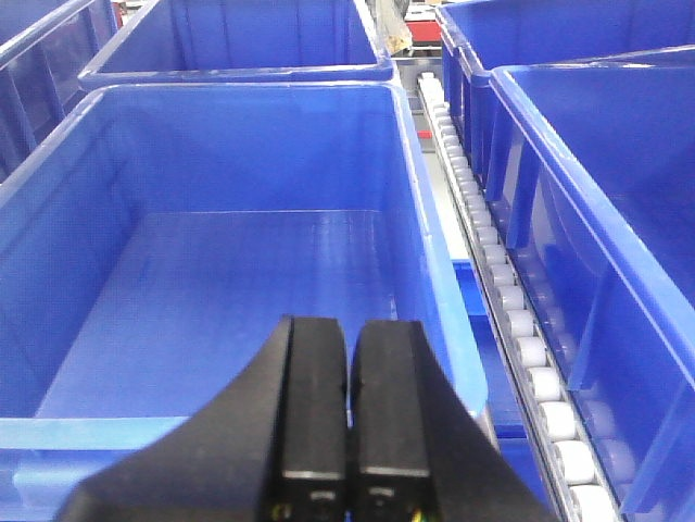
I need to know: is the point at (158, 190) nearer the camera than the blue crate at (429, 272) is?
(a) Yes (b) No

(b) No

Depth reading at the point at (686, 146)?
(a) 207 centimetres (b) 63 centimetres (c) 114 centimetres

(b) 63 centimetres

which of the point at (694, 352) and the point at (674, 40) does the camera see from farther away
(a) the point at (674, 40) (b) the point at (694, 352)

(a) the point at (674, 40)

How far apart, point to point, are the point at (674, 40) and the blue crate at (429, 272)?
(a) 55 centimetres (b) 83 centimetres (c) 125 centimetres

(b) 83 centimetres

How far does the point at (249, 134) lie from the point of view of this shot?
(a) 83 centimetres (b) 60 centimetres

(b) 60 centimetres

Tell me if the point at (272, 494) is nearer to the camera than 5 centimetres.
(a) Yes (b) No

(b) No

